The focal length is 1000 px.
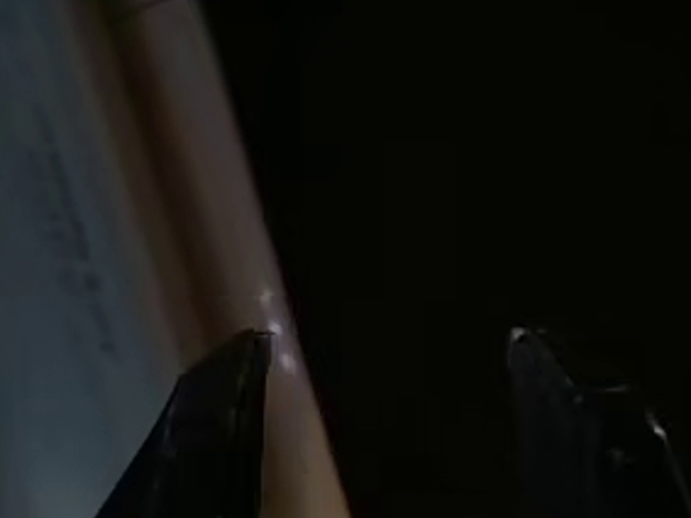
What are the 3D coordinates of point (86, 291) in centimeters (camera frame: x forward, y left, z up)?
(63.3, 16.6, -2.1)

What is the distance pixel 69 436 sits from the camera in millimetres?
554

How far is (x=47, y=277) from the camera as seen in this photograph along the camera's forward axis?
1.964 feet

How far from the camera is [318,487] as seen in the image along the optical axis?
70.6cm

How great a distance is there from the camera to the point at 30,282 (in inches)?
22.65

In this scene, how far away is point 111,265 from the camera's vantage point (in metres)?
0.662

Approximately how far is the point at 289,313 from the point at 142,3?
10.86 inches

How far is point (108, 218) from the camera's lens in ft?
2.203

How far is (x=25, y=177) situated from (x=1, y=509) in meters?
0.232

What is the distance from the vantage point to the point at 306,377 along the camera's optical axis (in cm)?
71.6

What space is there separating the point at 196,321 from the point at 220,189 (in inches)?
4.00

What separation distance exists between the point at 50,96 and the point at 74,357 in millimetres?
184

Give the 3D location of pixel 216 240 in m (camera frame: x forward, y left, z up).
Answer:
(0.744, 0.097, 0.014)

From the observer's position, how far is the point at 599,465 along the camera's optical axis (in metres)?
0.080

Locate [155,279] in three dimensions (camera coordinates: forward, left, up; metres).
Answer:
(0.687, 0.132, -0.014)

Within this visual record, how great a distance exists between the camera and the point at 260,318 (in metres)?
0.728
